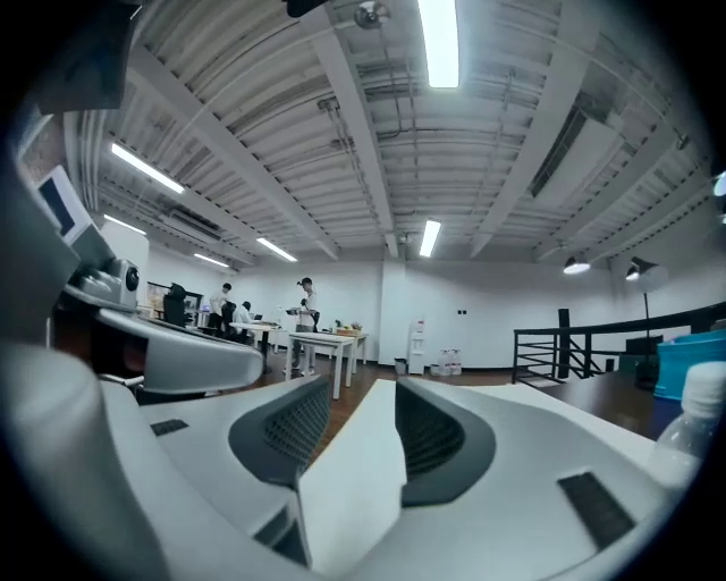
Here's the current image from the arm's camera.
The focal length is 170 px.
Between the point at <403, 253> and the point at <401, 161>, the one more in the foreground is the point at <401, 161>.
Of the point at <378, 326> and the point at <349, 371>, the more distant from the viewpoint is the point at <378, 326>.
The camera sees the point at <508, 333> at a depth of 3.03m.
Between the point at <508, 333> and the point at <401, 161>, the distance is 3.96m.
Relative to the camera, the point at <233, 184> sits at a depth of 2.20m.
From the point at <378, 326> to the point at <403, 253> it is 1.81m.
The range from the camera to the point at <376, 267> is 4.22m.
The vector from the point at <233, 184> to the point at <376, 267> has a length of 3.44m.
